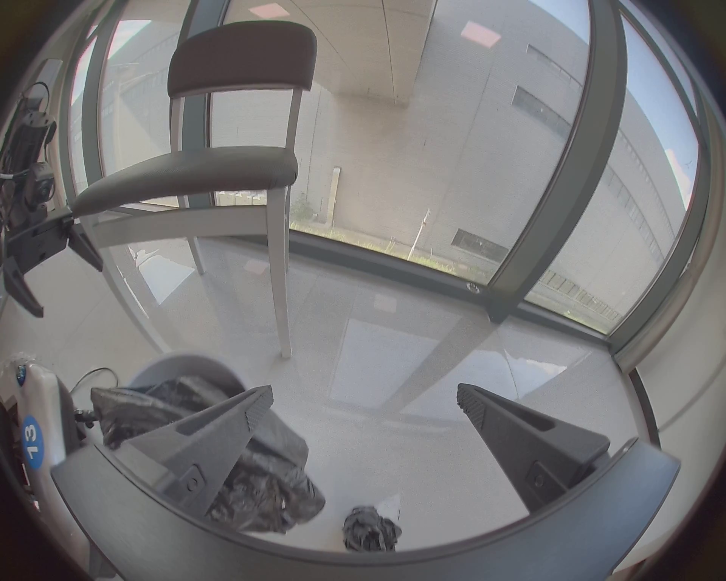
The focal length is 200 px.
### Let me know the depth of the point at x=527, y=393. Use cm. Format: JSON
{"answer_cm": 51.4}

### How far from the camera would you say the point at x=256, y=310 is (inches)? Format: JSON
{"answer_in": 22.5}

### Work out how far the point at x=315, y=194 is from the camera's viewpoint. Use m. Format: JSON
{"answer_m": 0.733}

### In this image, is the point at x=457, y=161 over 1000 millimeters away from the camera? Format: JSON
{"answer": false}

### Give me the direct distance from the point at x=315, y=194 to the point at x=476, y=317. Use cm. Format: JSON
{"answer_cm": 85.3}

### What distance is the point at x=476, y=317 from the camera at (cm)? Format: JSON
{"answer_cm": 76.4}

